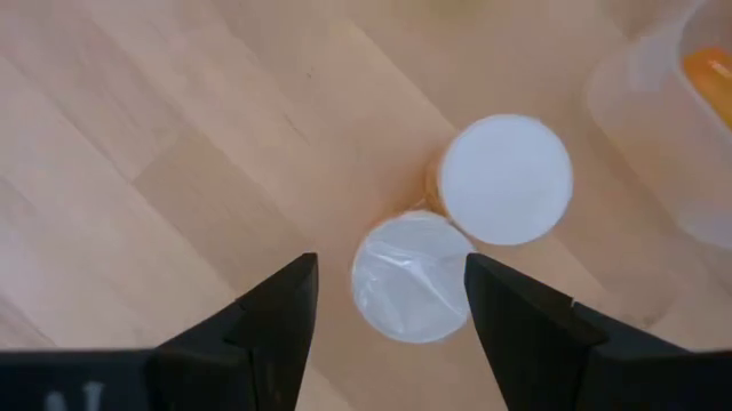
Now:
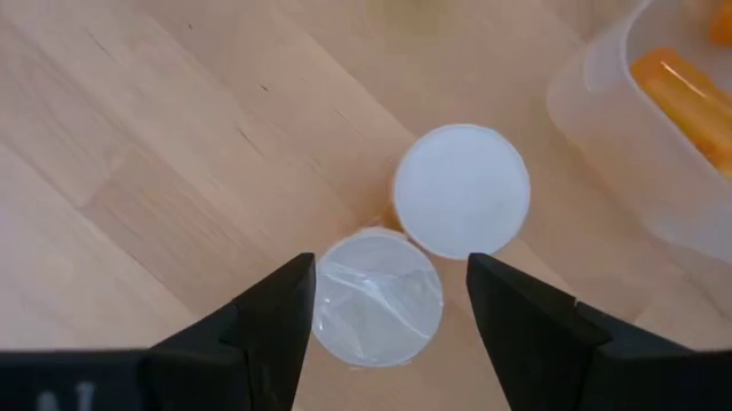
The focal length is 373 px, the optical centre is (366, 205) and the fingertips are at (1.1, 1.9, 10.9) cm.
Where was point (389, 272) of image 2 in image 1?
[430, 254]
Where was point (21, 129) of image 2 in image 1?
[80, 104]
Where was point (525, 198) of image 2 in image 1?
[567, 186]
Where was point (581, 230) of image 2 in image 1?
[613, 224]
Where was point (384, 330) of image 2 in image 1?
[424, 308]
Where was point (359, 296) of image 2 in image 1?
[402, 274]
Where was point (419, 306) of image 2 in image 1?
[457, 287]
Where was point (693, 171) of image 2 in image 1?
out of view
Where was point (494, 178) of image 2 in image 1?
[538, 168]
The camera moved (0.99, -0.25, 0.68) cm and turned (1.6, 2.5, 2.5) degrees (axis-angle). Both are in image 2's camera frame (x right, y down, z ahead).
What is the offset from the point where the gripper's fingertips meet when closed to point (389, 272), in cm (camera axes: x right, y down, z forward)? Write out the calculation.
In image 1: (430, 254)
Lens distortion: small
Without the rotation = (430, 254) rotated by (-1.6, -2.5, -2.5) degrees = (416, 262)
Disparity in x = 416 − 389 = 27 px
Pixels from centre = 416 − 366 = 50 px
Depth = (focal length × move right − pixels from centre × move ahead) / disparity = (373 × 0.99 − 50 × 0.68) / 27 = (369.27 − 34) / 27 = 335.27 / 27 = 12.4 cm
Right of the camera = (x − centre x) × depth / focal length = (389 − 366) × 12.4 / 373 = 0.8 cm
Down from the camera = (y − centre y) × depth / focal length = (272 − 205) × 12.4 / 373 = 2.2 cm
Offset = (right, down, depth) − fingertips = (0.8, 2.2, 12.4) − (1.1, 1.9, 10.9) = (-0.3, 0.3, 1.5) cm
Between the fingers? maybe
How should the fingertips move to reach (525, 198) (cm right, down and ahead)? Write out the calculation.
In image 1: (567, 186)
Lens distortion: small
Without the rotation = (567, 186) rotated by (-1.6, -2.5, -2.5) degrees = (545, 189)
Disparity in x = 545 − 525 = 20 px
Pixels from centre = 545 − 366 = 179 px
Depth = (focal length × move right − pixels from centre × move ahead) / disparity = (373 × 0.99 − 179 × 0.68) / 20 = (369.27 − 121.72) / 20 = 247.55 / 20 = 12.4 cm
Right of the camera = (x − centre x) × depth / focal length = (525 − 366) × 12.4 / 373 = 5.3 cm
Down from the camera = (y − centre y) × depth / focal length = (198 − 205) × 12.4 / 373 = -0.2 cm
Offset = (right, down, depth) − fingertips = (5.3, -0.2, 12.4) − (1.1, 1.9, 10.9) = (4.2, -2.1, 1.5) cm
Between the fingers? no
